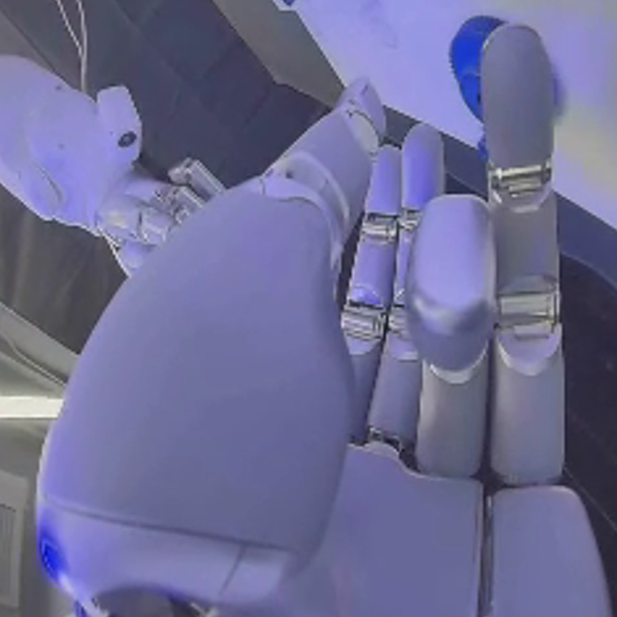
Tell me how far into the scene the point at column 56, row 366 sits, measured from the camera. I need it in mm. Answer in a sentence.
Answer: In this image, the depth of the point at column 56, row 366 is roughly 2138 mm.
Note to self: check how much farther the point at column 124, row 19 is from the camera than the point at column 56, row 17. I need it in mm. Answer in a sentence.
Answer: The front-to-back separation from the point at column 56, row 17 back to the point at column 124, row 19 is 145 mm.
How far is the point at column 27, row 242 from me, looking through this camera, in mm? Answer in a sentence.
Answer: The image puts the point at column 27, row 242 at a depth of 990 mm.
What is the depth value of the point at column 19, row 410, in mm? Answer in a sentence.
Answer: Along the camera's viewing axis, the point at column 19, row 410 is 1332 mm out.
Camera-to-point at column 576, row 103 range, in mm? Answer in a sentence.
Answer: Seen from the camera, the point at column 576, row 103 lies at a depth of 124 mm.
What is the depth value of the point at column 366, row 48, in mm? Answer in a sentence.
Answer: The distance between the lens and the point at column 366, row 48 is 243 mm.
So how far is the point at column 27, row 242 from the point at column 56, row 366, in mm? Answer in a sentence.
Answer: As the crow flies, the point at column 27, row 242 to the point at column 56, row 366 is 1490 mm.
